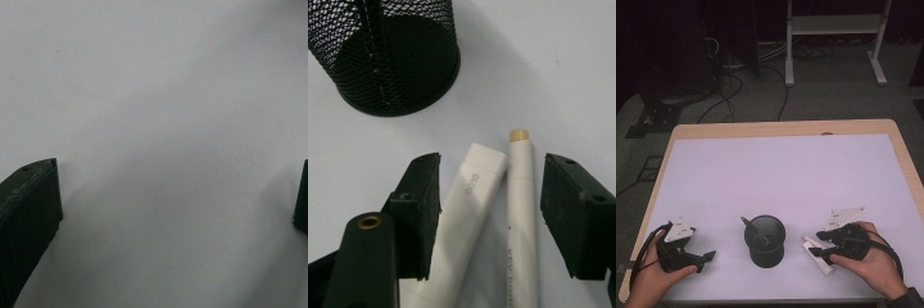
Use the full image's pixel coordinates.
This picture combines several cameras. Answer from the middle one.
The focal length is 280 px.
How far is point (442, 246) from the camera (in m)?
0.11
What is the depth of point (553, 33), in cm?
18.8
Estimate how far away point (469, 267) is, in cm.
12.8
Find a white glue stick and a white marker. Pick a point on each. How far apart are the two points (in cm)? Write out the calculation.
White glue stick: at (469, 206), depth ≈ 12.1 cm
White marker: at (521, 212), depth ≈ 12.8 cm
Difference in the image plane ≈ 2.5 cm
Depth difference = 12.8 - 12.1 = 0.7 cm
Straight-line distance = √(difference in the image plane² + depth difference²) = √(2.5² + 0.7²) = 2.6 cm
